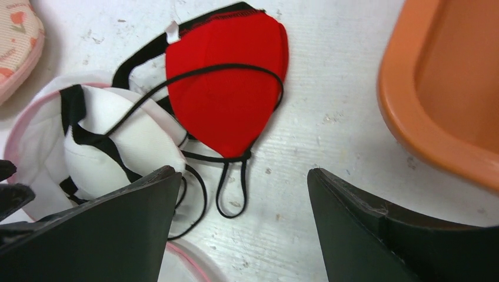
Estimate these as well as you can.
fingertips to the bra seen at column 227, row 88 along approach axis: 10.6 cm
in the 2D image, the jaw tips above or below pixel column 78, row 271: above
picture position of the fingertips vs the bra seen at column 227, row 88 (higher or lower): lower
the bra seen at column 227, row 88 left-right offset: left 1.5 cm
